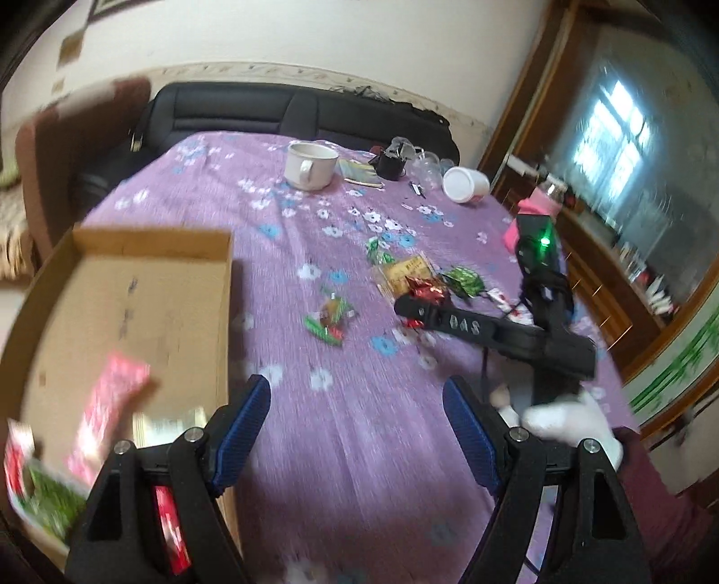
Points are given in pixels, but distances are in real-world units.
Determine the distance from the point at (473, 307) to the point at (362, 70).
around 160.1 centimetres

Is the gap between the camera and the point at (251, 365) smaller than 50 centimetres? True or false?
true

Checking: how far is the point at (362, 70) from my camera right now?
around 117.5 centimetres

How far are the point at (278, 99) and the point at (264, 169) from each other?
around 105.5 centimetres

